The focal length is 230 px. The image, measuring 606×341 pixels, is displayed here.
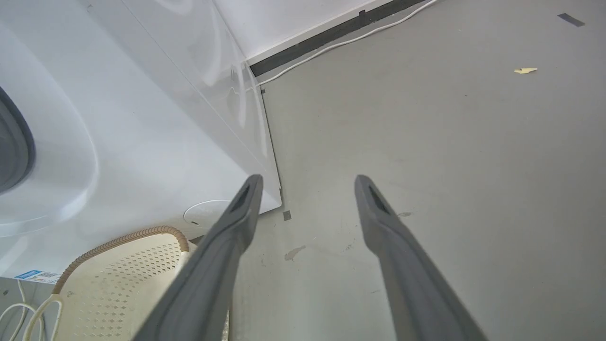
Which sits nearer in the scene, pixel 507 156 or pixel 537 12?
pixel 507 156

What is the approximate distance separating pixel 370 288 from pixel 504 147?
36.0 cm

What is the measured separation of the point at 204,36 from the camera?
16.38 inches

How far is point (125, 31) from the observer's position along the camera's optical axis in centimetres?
19.3

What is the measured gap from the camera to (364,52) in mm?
698

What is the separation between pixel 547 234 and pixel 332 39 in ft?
2.391

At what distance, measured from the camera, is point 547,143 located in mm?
398

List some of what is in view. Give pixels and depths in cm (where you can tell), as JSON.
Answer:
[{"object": "round cover", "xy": [206, 213], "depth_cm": 42.7}, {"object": "grey porthole ring", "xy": [14, 142]}, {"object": "pale yellow scrap", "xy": [525, 70], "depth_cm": 49.0}]

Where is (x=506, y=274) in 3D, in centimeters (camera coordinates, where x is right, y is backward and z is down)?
(30.0, -32.5, 15.6)

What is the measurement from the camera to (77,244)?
41.3 cm

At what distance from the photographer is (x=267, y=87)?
30.77 inches

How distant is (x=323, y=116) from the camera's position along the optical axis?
61.9cm

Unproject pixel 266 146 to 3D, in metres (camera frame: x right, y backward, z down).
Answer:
(-0.083, -0.552, -0.052)

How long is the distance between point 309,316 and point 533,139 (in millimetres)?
515

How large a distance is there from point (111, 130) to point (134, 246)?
25.9cm

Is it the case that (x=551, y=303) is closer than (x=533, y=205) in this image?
Yes

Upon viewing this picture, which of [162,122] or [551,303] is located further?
[551,303]

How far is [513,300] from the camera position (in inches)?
12.08
